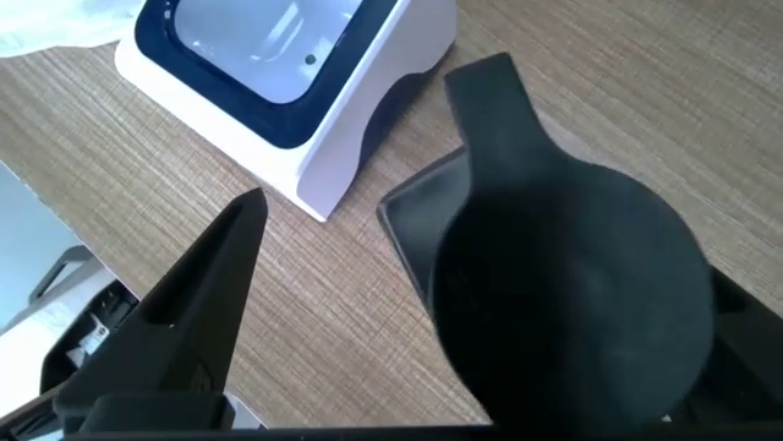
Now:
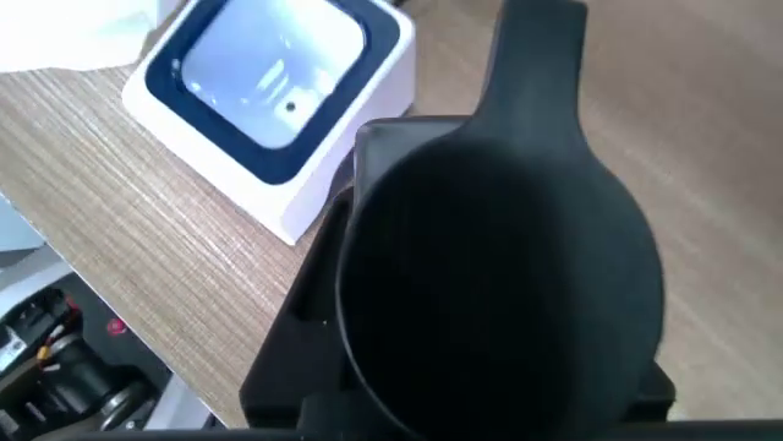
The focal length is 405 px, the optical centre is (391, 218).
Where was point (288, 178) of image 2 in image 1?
[303, 139]
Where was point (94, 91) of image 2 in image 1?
[107, 69]
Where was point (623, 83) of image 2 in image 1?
out of view
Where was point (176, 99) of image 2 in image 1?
[172, 58]
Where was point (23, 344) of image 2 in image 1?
[106, 330]
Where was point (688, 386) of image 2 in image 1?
out of view
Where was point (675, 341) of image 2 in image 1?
out of view
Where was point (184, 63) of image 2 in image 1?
[176, 13]
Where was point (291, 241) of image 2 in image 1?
[320, 216]
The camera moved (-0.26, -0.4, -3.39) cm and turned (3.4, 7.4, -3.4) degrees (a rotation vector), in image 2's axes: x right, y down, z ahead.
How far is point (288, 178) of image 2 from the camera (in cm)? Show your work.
Match in image 1: (303, 139)
Lens distortion: small
Without the rotation = (303, 139) rotated by (-3.4, -7.4, 3.4) degrees = (252, 155)
Disparity in x = 252 − 288 = -36 px
Pixels from centre = 252 − 391 = -139 px
Depth = (focal length × move right − pixels from centre × move ahead) ÷ disparity = (405 × (-0.26) − (-139) × (-3.39)) ÷ (-36) = (-105.3 − 471.21) ÷ (-36) = -576.51 ÷ (-36) = 16.0 cm
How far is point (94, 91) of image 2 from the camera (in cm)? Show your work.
Match in image 1: (107, 69)
Lens distortion: small
Without the rotation = (107, 69) rotated by (-3.4, -7.4, 3.4) degrees = (39, 62)
Disparity in x = 39 − 94 = -55 px
Pixels from centre = 39 − 391 = -352 px
Depth = (focal length × move right − pixels from centre × move ahead) ÷ disparity = (405 × (-0.26) − (-352) × (-3.39)) ÷ (-55) = (-105.3 − 1193.28) ÷ (-55) = -1298.58 ÷ (-55) = 23.6 cm
